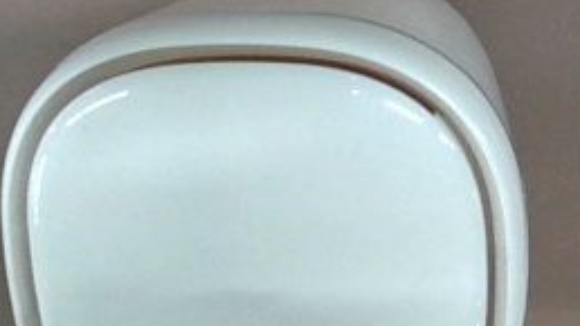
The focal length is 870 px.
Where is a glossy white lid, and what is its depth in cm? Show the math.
Position in the image: (252, 189)
Opposite edges: (6, 257), (522, 198)
Size in the image = sqrt((522 - 6)^2 + (257 - 198)^2) = 519 px
Actual size: about 12.8 cm
Distance from the camera = focal length * actual size / size in the image = 870 * 12.8 / 519 = 21.5 cm
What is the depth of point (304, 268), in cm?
20.5
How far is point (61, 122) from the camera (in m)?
0.201
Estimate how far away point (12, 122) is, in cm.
34.9
